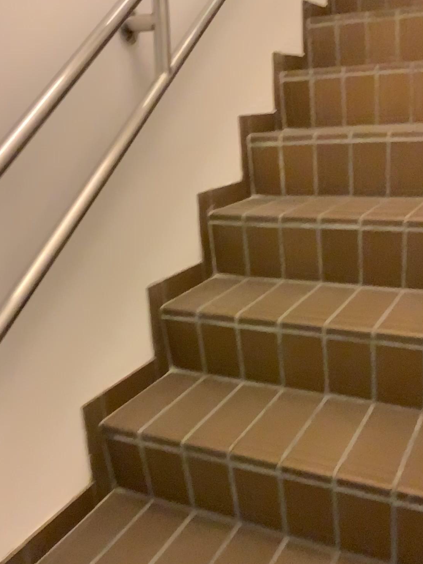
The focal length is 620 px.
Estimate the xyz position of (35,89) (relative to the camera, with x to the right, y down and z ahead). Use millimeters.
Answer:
(-314, -344, 1131)

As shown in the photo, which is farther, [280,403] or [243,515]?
[280,403]

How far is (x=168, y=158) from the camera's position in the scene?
154 cm

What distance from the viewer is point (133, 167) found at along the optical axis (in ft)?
4.61

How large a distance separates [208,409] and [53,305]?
1.38 feet

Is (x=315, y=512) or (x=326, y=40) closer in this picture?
(x=315, y=512)

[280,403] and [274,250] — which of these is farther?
[274,250]

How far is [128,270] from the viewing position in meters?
1.42

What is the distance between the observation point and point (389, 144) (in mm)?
1721

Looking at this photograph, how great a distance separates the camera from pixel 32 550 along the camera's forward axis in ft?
3.91

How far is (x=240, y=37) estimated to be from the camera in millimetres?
1845

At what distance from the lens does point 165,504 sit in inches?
52.2

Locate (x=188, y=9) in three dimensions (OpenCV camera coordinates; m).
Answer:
(-0.06, -0.68, 1.57)

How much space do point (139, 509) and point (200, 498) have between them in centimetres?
14

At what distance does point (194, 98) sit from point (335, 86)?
0.68 meters

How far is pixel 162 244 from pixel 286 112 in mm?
824

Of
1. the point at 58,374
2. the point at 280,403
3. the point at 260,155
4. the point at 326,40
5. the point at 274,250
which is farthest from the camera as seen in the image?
the point at 326,40

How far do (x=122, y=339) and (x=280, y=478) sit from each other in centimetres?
49

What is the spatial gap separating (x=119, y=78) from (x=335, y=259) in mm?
683

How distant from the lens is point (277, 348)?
55.9 inches

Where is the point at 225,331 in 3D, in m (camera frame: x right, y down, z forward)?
(0.03, 0.12, 1.47)

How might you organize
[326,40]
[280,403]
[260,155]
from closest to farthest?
[280,403] → [260,155] → [326,40]

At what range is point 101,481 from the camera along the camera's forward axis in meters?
1.38
